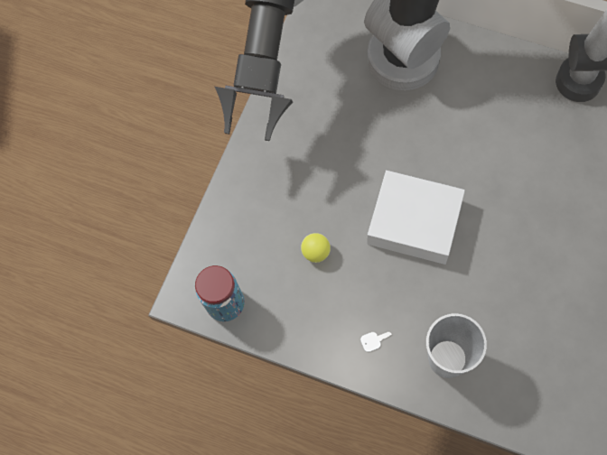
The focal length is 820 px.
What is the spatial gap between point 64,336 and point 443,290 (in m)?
1.293

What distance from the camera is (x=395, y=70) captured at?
1.386 metres

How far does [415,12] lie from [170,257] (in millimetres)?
1237

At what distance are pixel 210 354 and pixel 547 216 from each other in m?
1.136

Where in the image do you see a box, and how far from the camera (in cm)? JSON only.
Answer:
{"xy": [415, 217], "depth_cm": 127.9}

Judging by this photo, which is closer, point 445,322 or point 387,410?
point 445,322

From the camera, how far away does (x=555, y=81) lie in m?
1.393

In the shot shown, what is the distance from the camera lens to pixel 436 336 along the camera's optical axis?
1208 mm

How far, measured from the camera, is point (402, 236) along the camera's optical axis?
126.9cm

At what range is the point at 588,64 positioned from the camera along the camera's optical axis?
1.287 metres

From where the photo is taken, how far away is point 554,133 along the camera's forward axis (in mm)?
1366

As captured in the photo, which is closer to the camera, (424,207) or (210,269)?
(210,269)

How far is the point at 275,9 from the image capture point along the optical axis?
1.215 meters

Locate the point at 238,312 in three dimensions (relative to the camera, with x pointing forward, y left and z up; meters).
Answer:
(1.270, 0.101, -0.133)

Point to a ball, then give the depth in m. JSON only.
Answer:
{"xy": [315, 247], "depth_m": 1.272}

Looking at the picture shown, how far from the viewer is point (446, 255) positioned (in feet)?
4.116

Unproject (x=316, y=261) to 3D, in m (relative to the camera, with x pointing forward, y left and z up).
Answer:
(1.286, -0.021, -0.053)

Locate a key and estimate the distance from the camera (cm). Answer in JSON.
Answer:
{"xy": [373, 340], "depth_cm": 125.8}

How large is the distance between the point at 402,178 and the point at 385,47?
9.30 inches

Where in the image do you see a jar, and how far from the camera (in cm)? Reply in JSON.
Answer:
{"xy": [219, 293], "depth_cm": 118.7}
